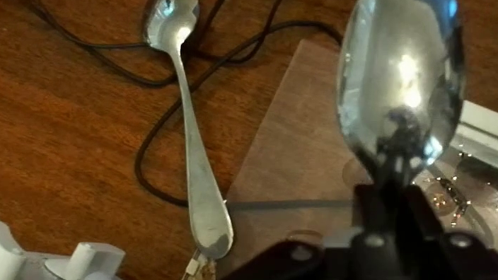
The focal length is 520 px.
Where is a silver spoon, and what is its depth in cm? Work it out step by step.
Pixel: (401, 73)
Edges: (337, 81), (465, 81)
Apparent size = 465 - 337 = 128 px
Real size: about 3.8 cm
Depth = focal length * real size / apparent size = 520 * 3.8 / 128 = 15.4 cm
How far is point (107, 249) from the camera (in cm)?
26.1
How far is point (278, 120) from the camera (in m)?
0.331
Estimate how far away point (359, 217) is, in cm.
15.1
